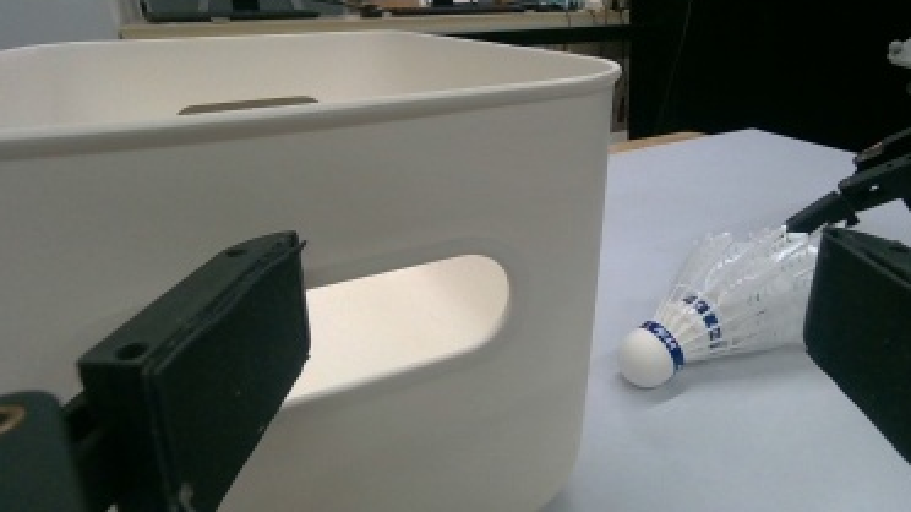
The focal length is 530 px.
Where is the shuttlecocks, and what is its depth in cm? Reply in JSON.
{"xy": [716, 302], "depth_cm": 24.6}
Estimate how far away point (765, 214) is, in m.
0.43
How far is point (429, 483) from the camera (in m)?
0.14
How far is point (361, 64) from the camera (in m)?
0.33
